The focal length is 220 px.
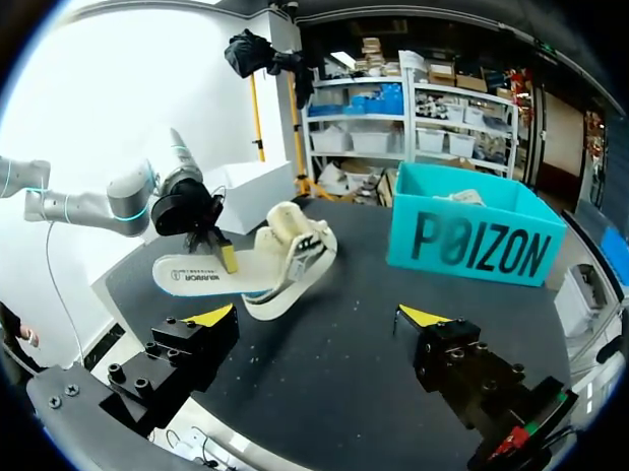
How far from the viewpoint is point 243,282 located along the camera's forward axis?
0.300m

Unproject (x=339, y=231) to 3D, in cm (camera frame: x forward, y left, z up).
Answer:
(55.9, -6.6, 0.9)

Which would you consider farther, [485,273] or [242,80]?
[242,80]

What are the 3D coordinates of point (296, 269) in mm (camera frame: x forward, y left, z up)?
(359, 31, -58)

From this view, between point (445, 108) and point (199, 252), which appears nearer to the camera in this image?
point (199, 252)

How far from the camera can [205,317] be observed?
0.276 feet

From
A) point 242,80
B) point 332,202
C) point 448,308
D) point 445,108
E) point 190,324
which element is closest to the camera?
point 190,324

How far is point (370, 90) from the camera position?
6.516 ft

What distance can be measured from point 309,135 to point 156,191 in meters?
2.290

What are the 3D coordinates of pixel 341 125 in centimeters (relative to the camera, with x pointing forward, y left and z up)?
(217.7, -30.7, 124.1)

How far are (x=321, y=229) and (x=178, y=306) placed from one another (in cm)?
34.5

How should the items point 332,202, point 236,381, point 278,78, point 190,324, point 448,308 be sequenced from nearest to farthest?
point 190,324 < point 236,381 < point 448,308 < point 332,202 < point 278,78

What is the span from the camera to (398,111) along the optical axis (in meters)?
1.771

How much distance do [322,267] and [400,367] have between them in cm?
24.1

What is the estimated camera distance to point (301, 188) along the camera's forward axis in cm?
246.1

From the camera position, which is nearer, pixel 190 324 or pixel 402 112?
pixel 190 324

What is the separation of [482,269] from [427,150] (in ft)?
6.406

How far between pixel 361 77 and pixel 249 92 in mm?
1185

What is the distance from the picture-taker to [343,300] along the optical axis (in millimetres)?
358

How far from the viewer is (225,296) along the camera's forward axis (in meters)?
0.386

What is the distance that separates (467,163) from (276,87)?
2.033m

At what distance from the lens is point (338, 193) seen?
261.7 centimetres

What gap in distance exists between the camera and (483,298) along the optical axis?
29.8 cm
